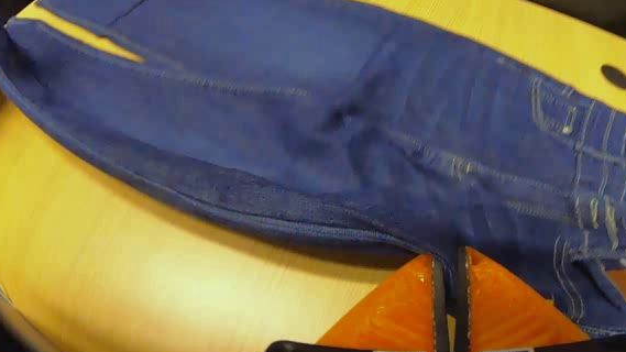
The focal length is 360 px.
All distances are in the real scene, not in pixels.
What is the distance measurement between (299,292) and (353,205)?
0.266 ft

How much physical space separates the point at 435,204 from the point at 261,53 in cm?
24.2

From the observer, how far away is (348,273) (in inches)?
9.26

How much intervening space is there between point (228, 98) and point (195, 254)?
16.0 centimetres

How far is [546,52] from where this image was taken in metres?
0.352

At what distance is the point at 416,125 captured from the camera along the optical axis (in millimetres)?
290

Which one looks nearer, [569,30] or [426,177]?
[426,177]

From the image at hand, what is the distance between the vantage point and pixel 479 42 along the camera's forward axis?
1.141ft

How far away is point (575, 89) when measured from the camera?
302 millimetres

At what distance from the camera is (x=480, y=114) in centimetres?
29.3

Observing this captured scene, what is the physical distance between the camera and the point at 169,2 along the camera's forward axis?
40.2 cm

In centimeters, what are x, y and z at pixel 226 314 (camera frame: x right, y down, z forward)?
(-6.9, 10.8, 22.5)

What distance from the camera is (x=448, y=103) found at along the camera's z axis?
302 mm

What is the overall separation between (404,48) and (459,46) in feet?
0.218

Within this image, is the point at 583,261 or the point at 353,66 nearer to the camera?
the point at 583,261

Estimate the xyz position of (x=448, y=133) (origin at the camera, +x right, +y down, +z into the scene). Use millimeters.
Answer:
(115, -40, 284)

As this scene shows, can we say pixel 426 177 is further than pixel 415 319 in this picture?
Yes
